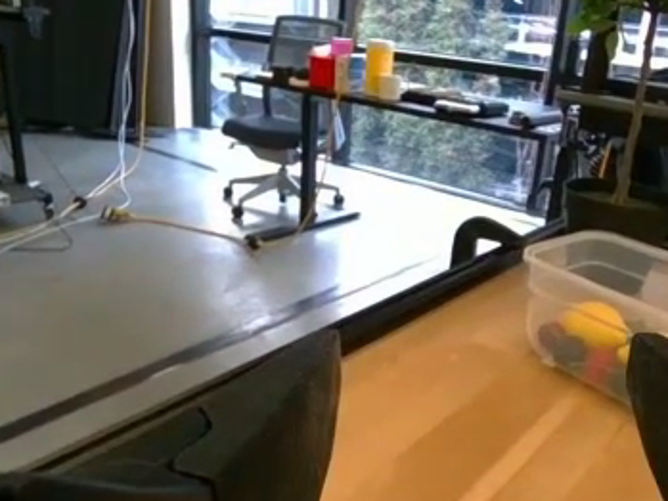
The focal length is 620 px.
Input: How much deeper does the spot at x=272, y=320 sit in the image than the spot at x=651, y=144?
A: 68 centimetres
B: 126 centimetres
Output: B: 126 centimetres
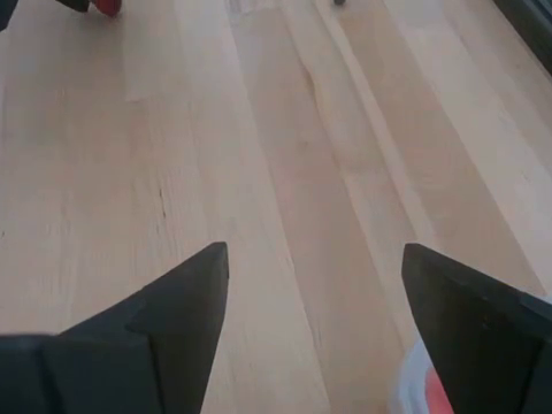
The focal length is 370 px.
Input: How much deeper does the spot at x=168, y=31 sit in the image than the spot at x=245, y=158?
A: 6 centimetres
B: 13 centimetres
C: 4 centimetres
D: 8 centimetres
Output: A: 6 centimetres
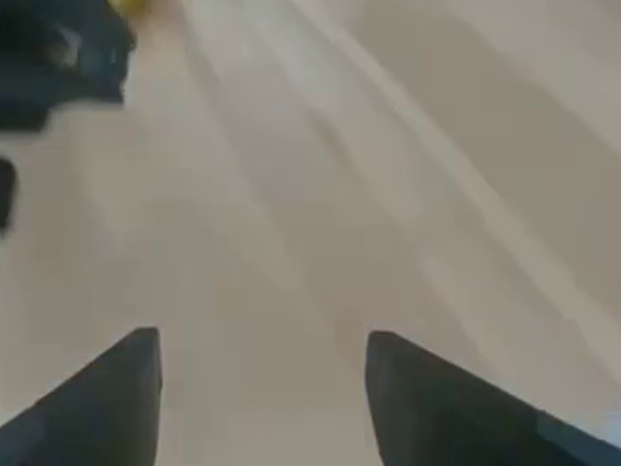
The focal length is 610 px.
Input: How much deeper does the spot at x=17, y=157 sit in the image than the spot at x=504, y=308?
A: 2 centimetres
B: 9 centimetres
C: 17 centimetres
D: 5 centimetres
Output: C: 17 centimetres
